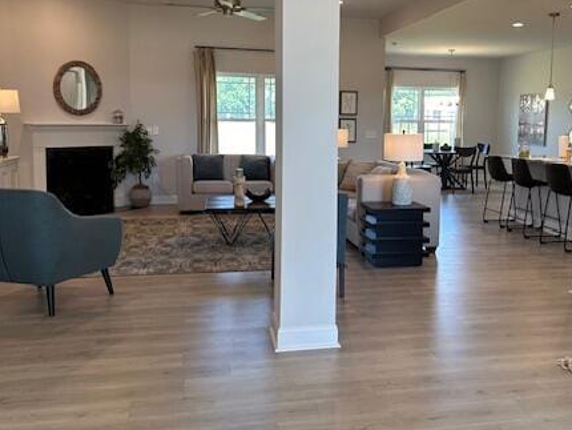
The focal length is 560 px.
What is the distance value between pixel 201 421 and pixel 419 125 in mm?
10558

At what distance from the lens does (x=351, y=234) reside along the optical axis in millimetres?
6027

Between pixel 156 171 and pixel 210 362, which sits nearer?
pixel 210 362

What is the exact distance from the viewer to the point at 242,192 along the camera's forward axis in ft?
19.5

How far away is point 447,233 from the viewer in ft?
22.4

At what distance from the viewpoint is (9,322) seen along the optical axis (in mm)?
3935

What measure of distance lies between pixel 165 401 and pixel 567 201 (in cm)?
537

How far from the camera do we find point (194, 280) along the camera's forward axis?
485 cm

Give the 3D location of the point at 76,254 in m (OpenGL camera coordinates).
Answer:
(-1.45, -0.27, -4.11)

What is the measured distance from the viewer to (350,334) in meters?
3.62

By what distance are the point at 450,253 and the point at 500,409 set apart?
3.23 metres

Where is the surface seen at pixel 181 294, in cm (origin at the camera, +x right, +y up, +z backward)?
(-79, -60, -447)

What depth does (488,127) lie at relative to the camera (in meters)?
12.5

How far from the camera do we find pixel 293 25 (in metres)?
3.08

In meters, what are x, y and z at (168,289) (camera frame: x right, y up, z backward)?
(-0.92, -0.58, -4.61)

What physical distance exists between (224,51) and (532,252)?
5.52 metres

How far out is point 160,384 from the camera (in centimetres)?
303

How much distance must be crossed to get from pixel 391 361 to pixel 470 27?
6428mm

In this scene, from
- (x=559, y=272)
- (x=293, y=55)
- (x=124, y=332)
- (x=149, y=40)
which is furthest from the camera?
(x=149, y=40)

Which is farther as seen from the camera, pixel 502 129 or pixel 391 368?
pixel 502 129

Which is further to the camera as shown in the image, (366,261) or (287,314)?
(366,261)

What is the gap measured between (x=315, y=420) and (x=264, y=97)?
7081 mm

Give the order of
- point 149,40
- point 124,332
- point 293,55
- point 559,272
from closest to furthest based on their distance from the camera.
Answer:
point 293,55
point 124,332
point 559,272
point 149,40
